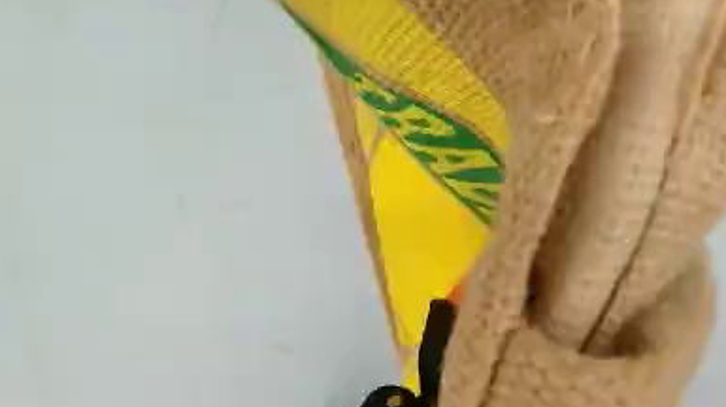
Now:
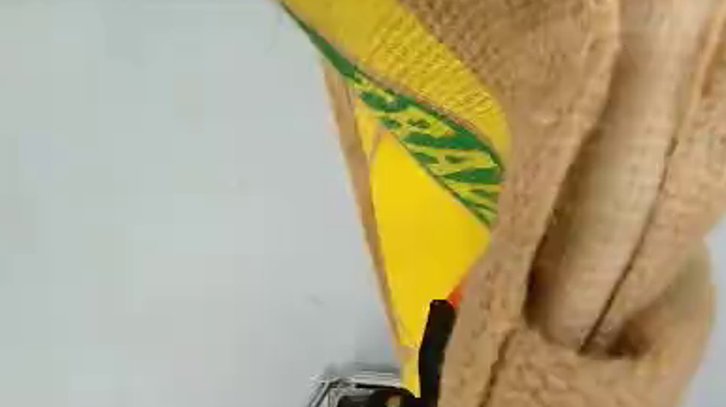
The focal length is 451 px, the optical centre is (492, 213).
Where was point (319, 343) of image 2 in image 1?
[282, 395]
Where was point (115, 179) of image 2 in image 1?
[33, 200]
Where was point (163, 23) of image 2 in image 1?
[84, 8]
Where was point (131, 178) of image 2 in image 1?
[51, 197]
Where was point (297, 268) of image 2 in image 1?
[253, 305]
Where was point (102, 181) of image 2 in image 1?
[18, 202]
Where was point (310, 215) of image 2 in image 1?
[267, 242]
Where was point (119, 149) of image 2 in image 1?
[36, 163]
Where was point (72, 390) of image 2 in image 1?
out of view
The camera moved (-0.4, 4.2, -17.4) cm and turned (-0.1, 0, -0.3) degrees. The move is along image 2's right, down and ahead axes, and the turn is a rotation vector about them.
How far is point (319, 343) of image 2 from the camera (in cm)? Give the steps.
Same point in image 1: (282, 395)
Lens distortion: small
Corrected for the turn = (282, 395) rotated by (0.1, 0, 0.3) degrees = (281, 393)
Disparity in y = 393 - 343 = 50 px
Pixels from centre = 393 - 213 = 180 px
Depth = (focal length * move down - pixels from centre * move ahead) / disparity = (451 * 4.2 - 180 * (-17.4)) / 50 = (1894.2 - (-3132)) / 50 = 5026.2 / 50 = 100.5 cm
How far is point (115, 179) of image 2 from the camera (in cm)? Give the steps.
Same point in image 1: (33, 200)
Lens distortion: too large to triangulate
Estimated depth ≈ 93.9 cm
